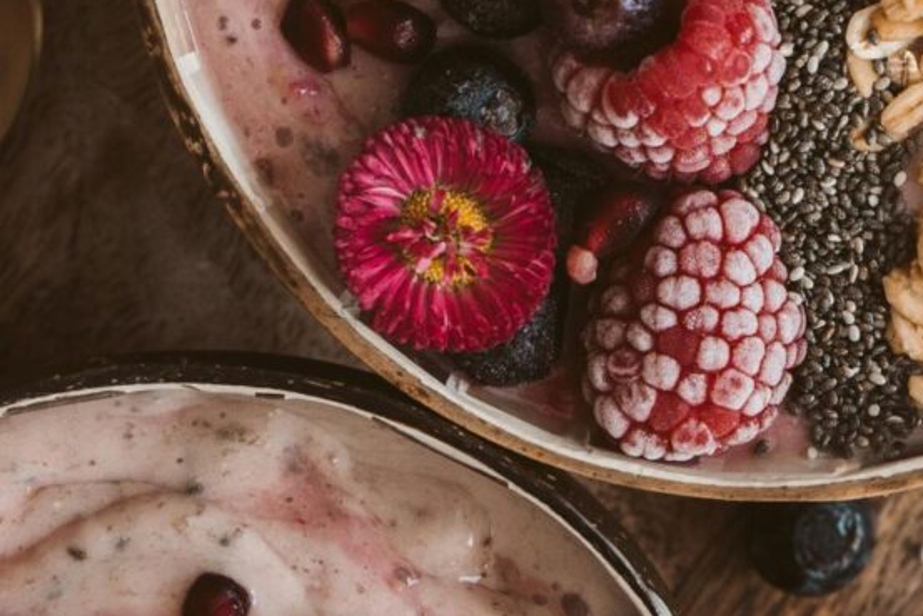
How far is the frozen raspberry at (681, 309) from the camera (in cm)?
34.2
